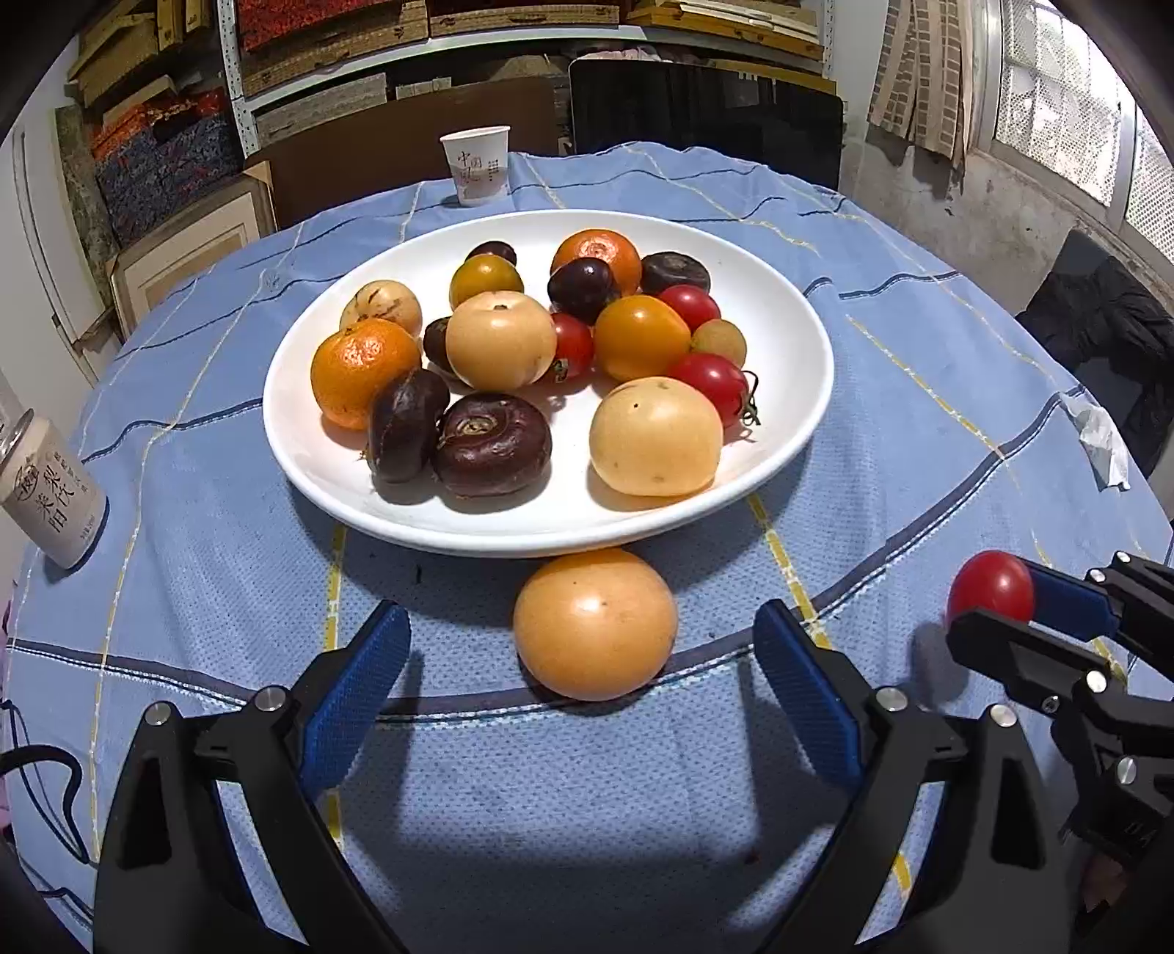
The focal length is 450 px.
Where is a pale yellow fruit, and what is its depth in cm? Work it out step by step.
Pixel: (654, 432)
Opposite edges: (589, 436), (723, 436)
Size in pixels = 723 - 589 = 134 px
Physical size: about 4.1 cm
Distance from the camera = focal length * physical size / size in pixels = 450 * 4.1 / 134 = 13.8 cm
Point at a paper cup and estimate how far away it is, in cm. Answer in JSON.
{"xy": [475, 153], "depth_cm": 35.1}
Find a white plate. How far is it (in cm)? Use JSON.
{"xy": [569, 514], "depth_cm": 14.5}
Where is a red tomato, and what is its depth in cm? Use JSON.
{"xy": [690, 303], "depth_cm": 18.6}
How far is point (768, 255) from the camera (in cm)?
28.7
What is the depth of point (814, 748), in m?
0.07
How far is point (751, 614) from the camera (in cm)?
13.3
